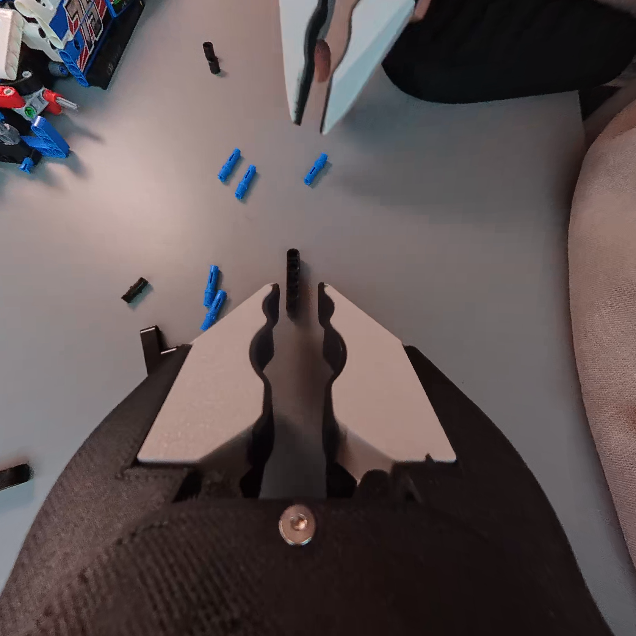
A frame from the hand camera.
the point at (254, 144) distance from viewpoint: 8 in
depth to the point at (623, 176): 7 in
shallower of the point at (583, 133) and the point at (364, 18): the point at (364, 18)
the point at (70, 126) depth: 8 in
